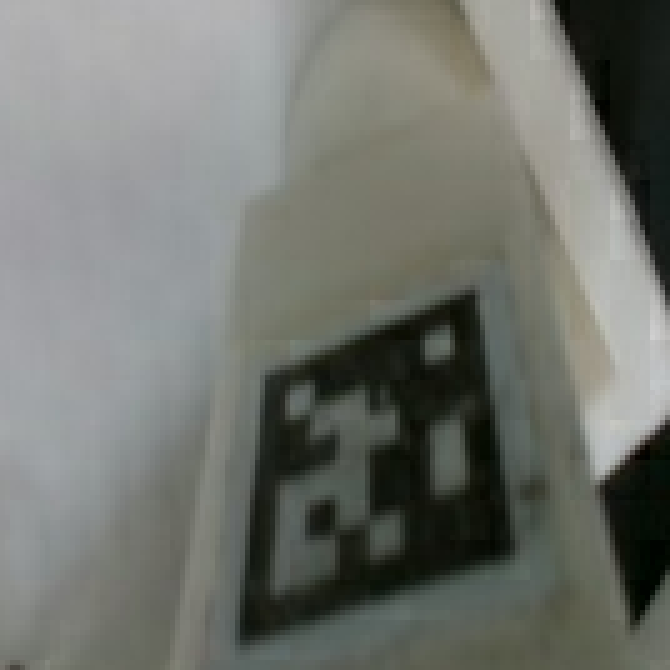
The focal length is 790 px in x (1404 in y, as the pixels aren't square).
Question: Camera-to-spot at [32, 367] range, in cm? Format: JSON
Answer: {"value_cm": 13}

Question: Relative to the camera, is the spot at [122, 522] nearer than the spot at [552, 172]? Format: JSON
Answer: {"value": false}

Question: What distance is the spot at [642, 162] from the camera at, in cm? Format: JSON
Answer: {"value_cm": 12}

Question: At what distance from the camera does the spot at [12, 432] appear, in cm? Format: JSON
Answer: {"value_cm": 14}

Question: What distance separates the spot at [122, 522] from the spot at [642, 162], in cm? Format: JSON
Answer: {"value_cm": 10}

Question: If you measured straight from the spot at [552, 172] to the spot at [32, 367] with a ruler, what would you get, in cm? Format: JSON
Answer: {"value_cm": 9}

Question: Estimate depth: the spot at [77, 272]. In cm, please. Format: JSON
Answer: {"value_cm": 13}

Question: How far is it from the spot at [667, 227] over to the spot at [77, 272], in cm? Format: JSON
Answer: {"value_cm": 9}

